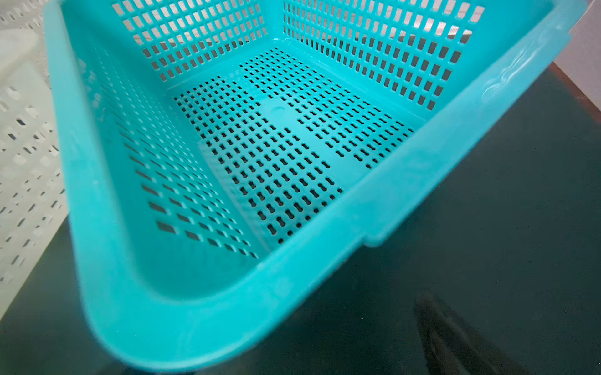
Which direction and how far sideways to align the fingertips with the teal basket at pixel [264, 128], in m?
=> 0.051 metres left
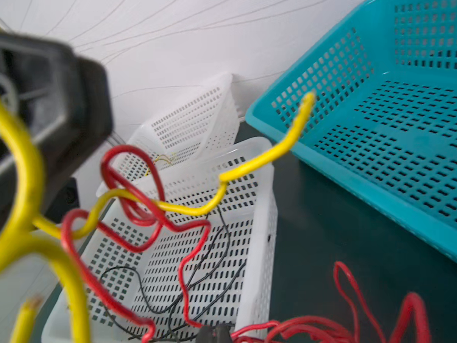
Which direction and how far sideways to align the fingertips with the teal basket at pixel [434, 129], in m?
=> 0.278 metres right
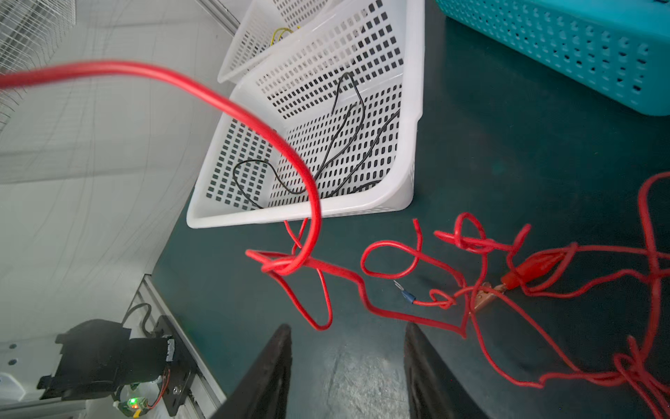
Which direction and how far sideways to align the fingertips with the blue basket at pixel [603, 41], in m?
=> 0.184 metres right
